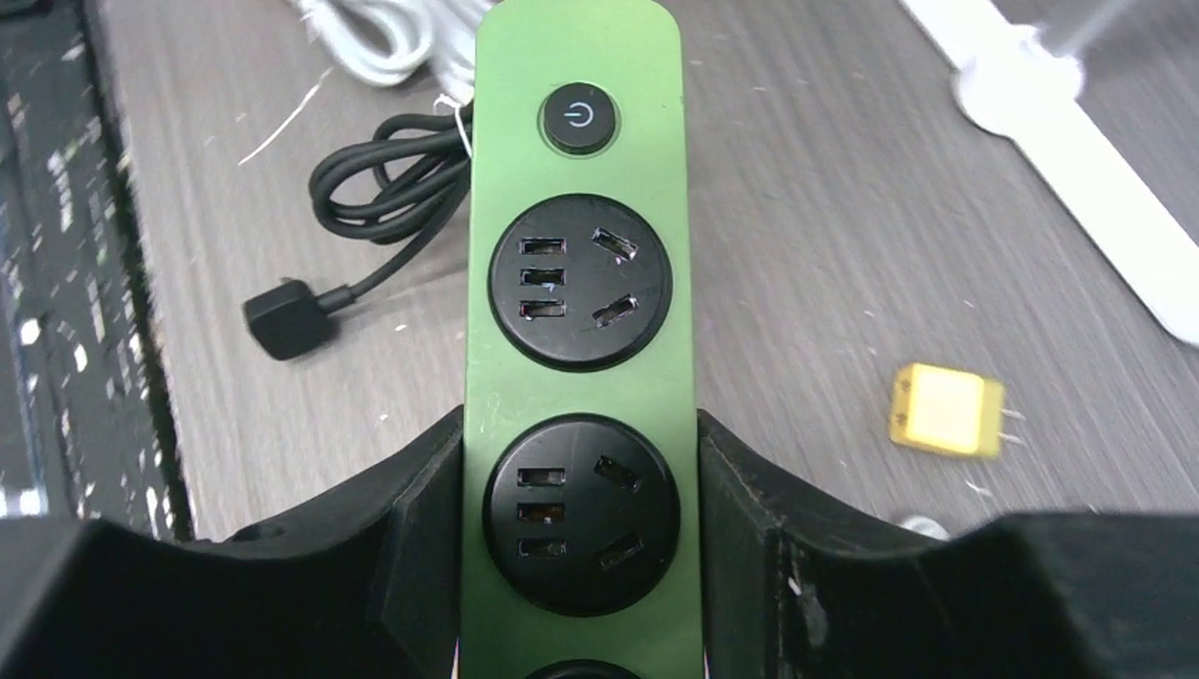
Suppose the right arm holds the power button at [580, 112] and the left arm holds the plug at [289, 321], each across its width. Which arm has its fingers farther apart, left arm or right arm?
Left arm.

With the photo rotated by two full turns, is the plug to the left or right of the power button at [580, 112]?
Left.

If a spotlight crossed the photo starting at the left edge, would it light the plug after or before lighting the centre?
Before.

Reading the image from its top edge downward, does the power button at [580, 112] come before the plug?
Yes.

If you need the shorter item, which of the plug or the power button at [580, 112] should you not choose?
The plug.

